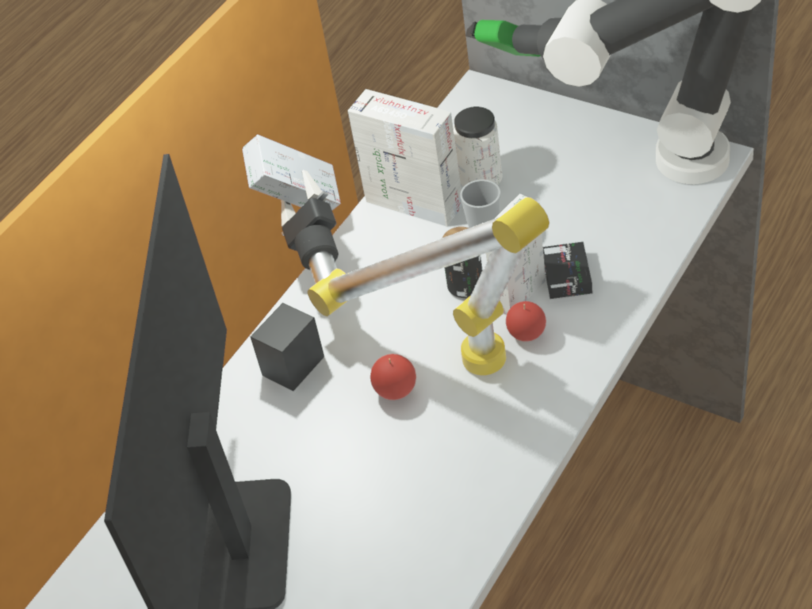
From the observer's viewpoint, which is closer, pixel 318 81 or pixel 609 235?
pixel 609 235

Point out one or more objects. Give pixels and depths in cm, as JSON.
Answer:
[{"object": "monitor", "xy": [187, 446], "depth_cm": 183.3}, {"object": "cup", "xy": [480, 201], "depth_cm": 238.7}]

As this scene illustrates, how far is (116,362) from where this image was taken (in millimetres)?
2627

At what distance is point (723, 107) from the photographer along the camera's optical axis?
2.38 meters

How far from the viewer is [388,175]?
2.42 meters

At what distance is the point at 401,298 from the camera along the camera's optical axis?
2.34m

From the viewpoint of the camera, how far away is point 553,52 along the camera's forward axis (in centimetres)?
224.2

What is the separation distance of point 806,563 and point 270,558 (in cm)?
128.6

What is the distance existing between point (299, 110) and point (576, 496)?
3.256 feet

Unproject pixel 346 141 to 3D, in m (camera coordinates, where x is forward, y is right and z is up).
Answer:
(3.860, -0.160, 0.442)

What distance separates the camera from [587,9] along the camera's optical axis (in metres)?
2.25

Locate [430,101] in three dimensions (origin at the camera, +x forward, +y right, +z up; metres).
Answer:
(3.931, 0.069, 0.561)

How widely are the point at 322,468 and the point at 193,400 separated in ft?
1.02

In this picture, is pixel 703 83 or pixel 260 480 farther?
pixel 703 83

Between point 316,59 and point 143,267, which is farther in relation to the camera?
point 316,59

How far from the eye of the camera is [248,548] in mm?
2031

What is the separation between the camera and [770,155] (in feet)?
11.89

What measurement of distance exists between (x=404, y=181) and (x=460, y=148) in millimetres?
111
